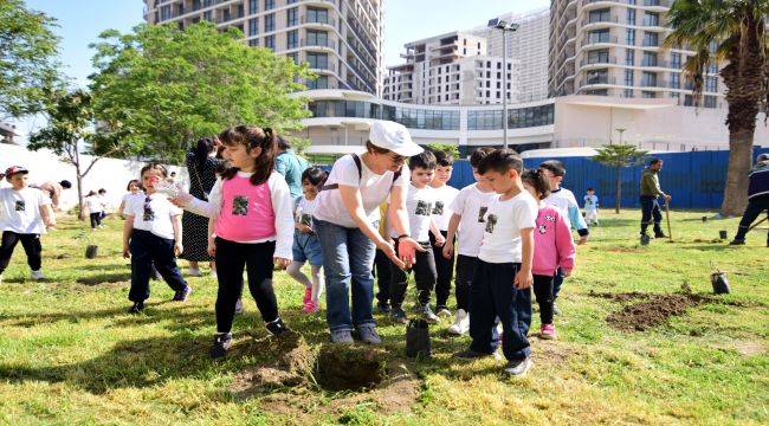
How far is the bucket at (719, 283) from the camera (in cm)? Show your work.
Edge pixels: (719, 271), (719, 294)
Real size ≈ 27.4 cm
Size in pixels = 294 − 271 = 23 px
Focal length ≈ 530 px
Depth = focal length × real size / size in pixels = 530 × 27.4 / 23 = 631.4 cm
